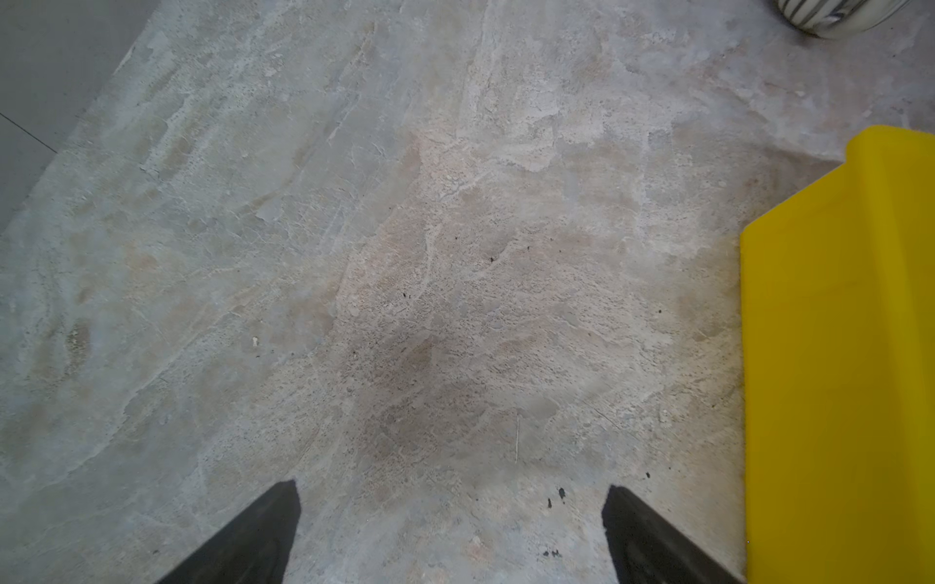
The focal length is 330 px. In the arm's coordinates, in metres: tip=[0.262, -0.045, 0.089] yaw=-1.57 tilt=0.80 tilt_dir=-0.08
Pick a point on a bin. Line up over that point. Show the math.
Bin: at (833, 354)
Spot straight below the gripper: (447, 455)
Offset right in the image ≈ 0.170 m
Offset up in the image ≈ 0.042 m
Image right, in the arm's axes = (cos(yaw), sin(yaw)) = (cos(-1.57), sin(-1.57)) = (0.001, -1.000)
Image up, in the arm's axes = (-sin(yaw), cos(yaw)) = (1.000, 0.001)
Move = offset right × image right + offset up × image up = 0.170 × (0.001, -1.000) + 0.042 × (1.000, 0.001) = (0.042, -0.170) m
New position = tip + move = (0.262, -0.045) + (0.042, -0.170) = (0.304, -0.215) m
Distance to move = √(0.042² + (-0.170)²) = 0.175 m
Lined up before moving (within 0.02 m)? 0.175 ≥ 0.02, so no
